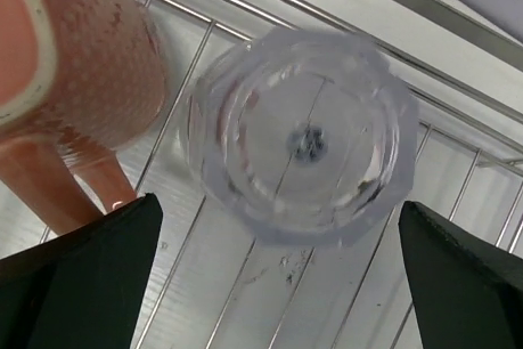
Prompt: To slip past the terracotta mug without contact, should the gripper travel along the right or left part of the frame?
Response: Right.

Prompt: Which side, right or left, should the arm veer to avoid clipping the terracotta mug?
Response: Right.

